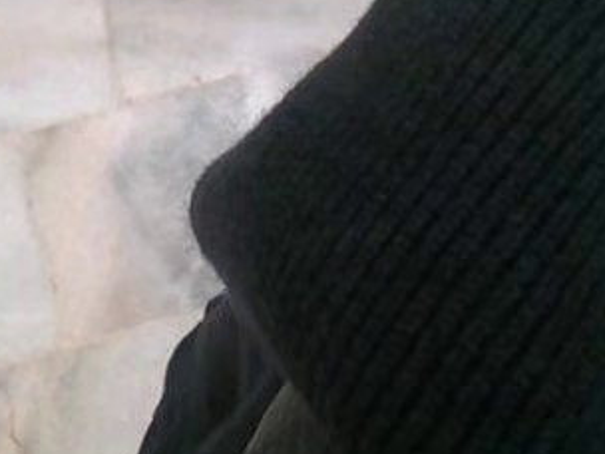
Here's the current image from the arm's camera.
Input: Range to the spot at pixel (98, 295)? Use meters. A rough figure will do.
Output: 0.84 meters
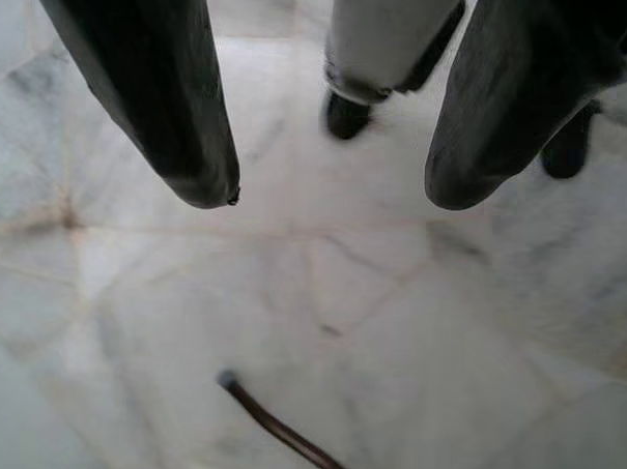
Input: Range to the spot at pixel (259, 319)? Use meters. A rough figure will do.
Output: 0.69 meters
